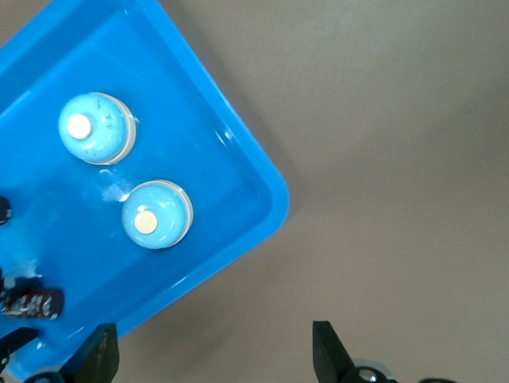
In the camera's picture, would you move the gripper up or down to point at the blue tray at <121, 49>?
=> Up.
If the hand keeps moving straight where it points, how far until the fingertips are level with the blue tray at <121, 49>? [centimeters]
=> 16.2 cm.
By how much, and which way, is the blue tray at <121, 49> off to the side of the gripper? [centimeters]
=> Left: 9.4 cm.
